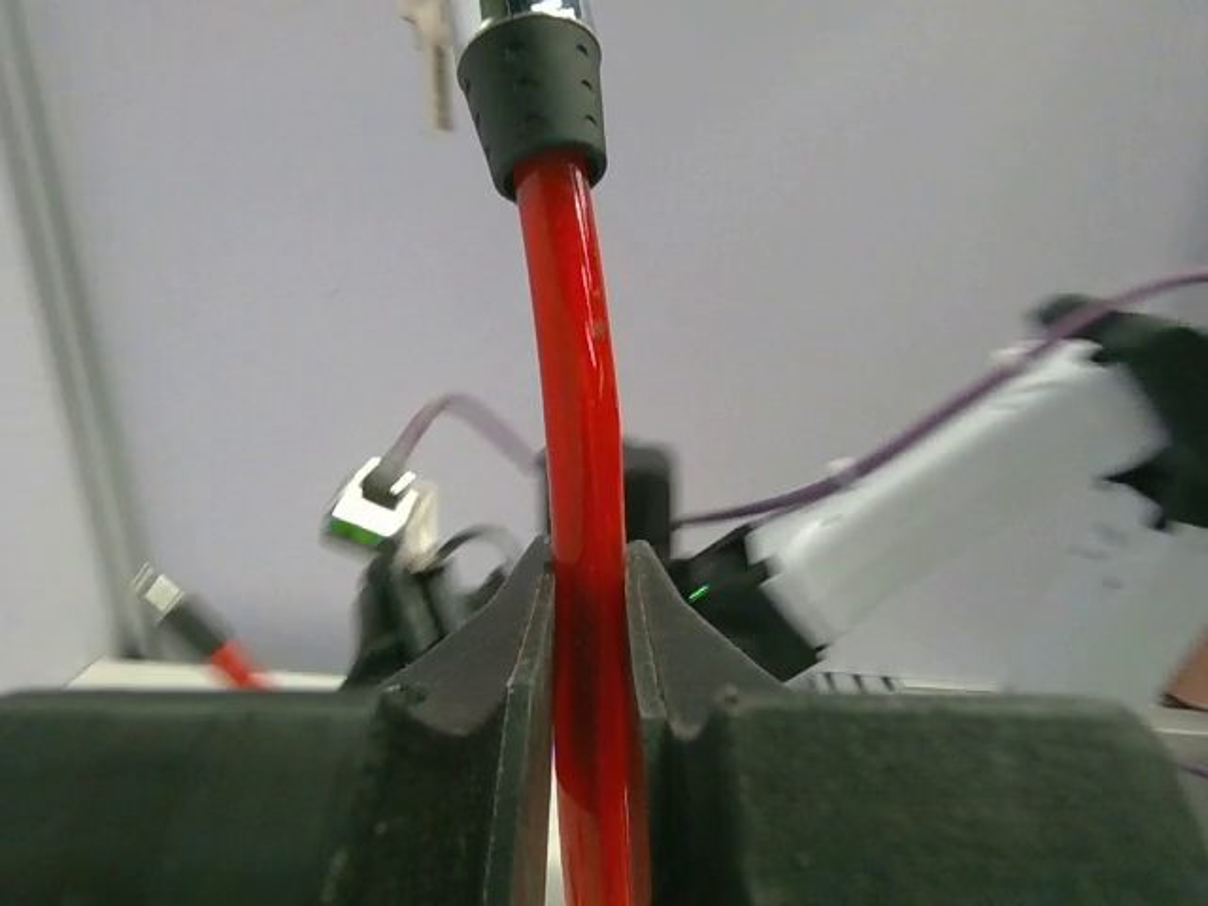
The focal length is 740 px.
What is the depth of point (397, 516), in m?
0.355
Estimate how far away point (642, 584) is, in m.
0.116
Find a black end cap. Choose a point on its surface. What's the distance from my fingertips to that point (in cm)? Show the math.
Where the fingertips would meet: pixel (589, 554), depth ≈ 14.9 cm
Black end cap: pixel (531, 70), depth ≈ 11.0 cm
Forward = object depth - fingertip depth = 11.0 - 14.9 = -3.9 cm
Right of the fingertips ≈ -0.8 cm
Down from the fingertips ≈ -7.8 cm
Distance = √(forward² + right² + down²) = √((-3.9)² + (-0.8)² + (-7.8)²) = 8.8 cm
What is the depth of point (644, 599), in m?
0.109
